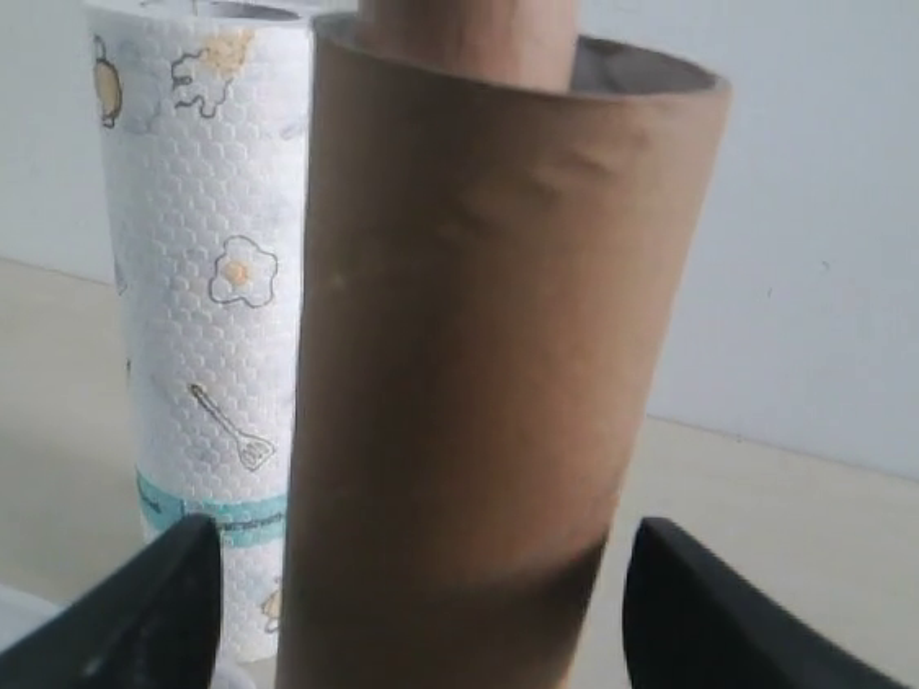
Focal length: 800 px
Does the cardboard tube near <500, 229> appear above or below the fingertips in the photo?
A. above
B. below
A
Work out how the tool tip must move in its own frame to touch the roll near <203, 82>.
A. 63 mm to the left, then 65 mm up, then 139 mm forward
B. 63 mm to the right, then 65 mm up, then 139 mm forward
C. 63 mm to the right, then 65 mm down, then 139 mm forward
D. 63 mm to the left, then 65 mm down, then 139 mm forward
A
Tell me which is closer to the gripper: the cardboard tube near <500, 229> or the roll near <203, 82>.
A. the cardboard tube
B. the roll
A
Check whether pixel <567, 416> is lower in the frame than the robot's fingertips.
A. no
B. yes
A
